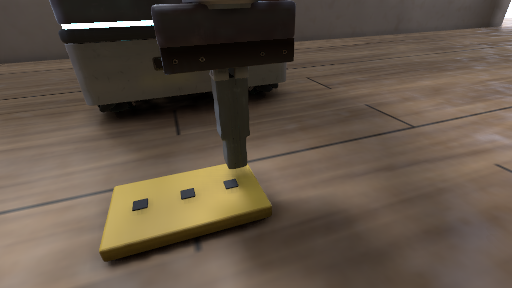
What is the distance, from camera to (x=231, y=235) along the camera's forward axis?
0.752 feet

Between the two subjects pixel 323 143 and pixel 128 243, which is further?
pixel 323 143

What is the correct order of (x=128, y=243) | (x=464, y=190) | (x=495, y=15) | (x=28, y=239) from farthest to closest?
1. (x=495, y=15)
2. (x=464, y=190)
3. (x=28, y=239)
4. (x=128, y=243)

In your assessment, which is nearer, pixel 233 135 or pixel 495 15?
pixel 233 135

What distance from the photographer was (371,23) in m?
1.52

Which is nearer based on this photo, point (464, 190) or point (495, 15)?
point (464, 190)

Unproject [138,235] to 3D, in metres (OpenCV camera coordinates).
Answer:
(-0.099, 0.077, 0.213)

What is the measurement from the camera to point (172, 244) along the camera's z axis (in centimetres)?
22.2

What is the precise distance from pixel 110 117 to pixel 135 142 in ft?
0.47

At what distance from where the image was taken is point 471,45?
1.14m

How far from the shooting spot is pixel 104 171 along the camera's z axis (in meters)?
0.33

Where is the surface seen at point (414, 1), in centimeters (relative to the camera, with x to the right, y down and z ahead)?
(97.1, -87.3, 154.9)

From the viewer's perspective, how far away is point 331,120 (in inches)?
17.67

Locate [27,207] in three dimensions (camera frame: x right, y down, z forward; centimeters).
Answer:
(-24.4, 6.8, 27.0)

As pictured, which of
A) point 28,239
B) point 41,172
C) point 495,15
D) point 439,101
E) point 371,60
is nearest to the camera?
point 28,239

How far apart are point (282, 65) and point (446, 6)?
1.78m

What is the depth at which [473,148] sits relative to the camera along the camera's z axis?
35.1 cm

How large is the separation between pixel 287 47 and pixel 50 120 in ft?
1.64

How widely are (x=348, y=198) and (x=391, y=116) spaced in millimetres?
262

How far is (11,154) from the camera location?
0.37m

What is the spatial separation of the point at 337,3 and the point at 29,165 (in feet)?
5.01

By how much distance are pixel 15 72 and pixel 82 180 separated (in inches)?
35.65

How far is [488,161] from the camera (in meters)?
0.32
